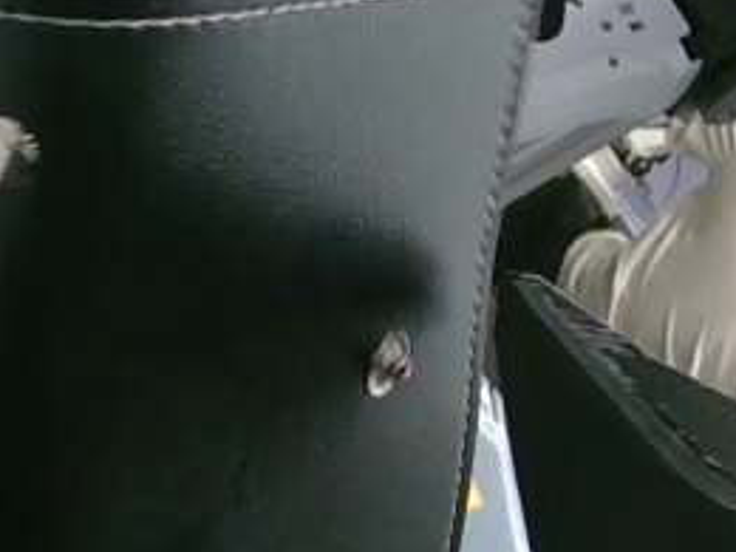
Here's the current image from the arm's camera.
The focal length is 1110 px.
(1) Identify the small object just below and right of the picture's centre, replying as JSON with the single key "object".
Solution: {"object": "shiny metallic stud or snap"}
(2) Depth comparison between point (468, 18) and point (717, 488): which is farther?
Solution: Farther: point (468, 18)
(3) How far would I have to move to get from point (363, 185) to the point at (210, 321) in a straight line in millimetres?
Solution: Around 22 mm.
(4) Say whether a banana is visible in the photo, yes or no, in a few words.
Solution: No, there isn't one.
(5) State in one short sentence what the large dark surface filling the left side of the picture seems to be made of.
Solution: It seems to be made of leather or imitation leather.
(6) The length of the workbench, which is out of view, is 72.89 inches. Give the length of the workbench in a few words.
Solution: 72.89 inches
